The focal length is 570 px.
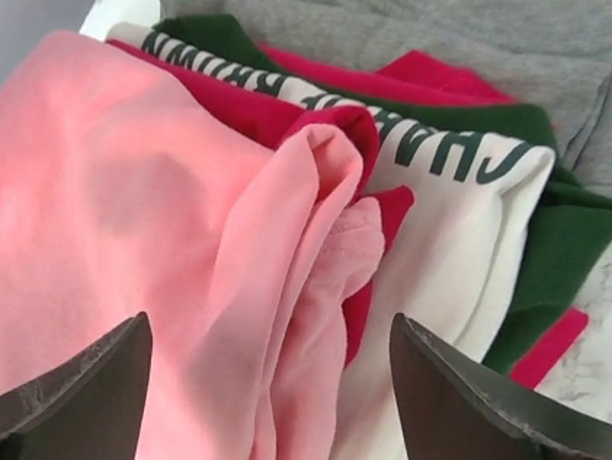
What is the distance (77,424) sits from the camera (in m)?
0.092

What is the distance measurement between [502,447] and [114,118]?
0.210m

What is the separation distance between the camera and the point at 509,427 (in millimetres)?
80

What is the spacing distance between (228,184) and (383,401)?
95 millimetres

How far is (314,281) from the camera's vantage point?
0.585ft

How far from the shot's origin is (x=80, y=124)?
25.1 cm

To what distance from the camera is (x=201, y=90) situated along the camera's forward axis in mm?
247

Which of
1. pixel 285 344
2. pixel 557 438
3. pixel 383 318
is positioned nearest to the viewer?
pixel 557 438

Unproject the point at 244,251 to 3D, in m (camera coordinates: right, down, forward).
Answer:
(-0.019, 0.007, 0.175)

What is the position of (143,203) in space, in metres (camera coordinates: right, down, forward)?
(-0.063, -0.010, 0.217)

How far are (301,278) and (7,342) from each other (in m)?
0.145

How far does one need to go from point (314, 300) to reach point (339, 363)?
27 millimetres

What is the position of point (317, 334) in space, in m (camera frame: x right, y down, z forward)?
(0.004, 0.033, 0.178)

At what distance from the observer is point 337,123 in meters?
0.189

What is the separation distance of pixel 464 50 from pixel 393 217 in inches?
4.14

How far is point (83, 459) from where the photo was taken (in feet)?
0.311

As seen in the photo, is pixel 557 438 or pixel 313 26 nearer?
pixel 557 438

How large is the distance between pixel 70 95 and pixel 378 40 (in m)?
0.148

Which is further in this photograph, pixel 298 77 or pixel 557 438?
pixel 298 77

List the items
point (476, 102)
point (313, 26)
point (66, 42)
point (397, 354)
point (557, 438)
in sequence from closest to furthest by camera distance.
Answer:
1. point (557, 438)
2. point (397, 354)
3. point (476, 102)
4. point (66, 42)
5. point (313, 26)

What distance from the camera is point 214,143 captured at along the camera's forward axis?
0.694ft

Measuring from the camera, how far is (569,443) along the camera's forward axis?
7.2 centimetres

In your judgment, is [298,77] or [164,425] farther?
[298,77]
